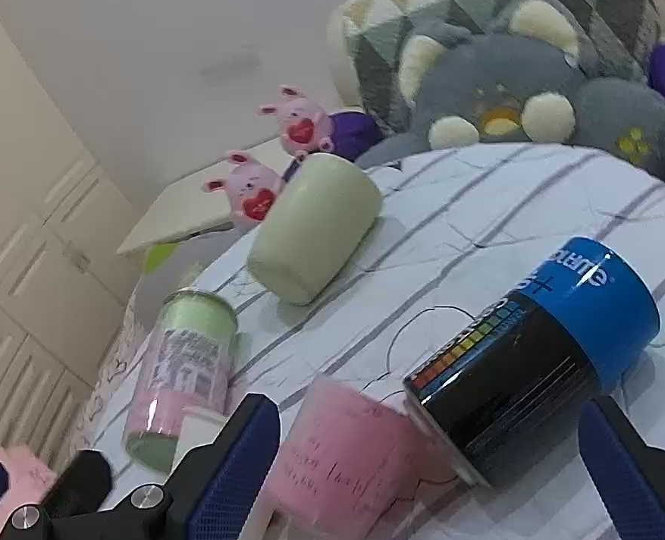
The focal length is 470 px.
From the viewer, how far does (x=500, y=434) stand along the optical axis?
16.4 centimetres

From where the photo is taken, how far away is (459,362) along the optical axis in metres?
0.179

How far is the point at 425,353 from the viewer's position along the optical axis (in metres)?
0.269

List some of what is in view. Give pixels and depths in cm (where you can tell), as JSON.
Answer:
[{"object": "black-and-blue can", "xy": [534, 361], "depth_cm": 16.6}, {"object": "white paper cup", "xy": [201, 433]}]

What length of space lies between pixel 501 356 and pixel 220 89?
4.779ft

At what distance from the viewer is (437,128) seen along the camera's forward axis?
81.0 centimetres

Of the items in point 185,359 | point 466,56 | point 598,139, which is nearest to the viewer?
point 185,359

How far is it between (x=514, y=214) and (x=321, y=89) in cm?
111.2

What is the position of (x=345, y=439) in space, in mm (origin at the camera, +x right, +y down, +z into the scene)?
(4, 72, 191)

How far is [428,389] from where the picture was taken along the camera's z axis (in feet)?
0.585

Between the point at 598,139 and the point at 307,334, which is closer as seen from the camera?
the point at 307,334

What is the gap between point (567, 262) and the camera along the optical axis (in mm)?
182

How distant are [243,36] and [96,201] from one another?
42.88 inches

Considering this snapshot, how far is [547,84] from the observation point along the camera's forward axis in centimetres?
69.1

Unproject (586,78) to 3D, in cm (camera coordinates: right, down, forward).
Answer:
(42.7, -34.3, 67.8)

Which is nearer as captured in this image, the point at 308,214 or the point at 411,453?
the point at 411,453

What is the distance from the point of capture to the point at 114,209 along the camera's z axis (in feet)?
6.449

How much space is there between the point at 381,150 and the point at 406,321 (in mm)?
638
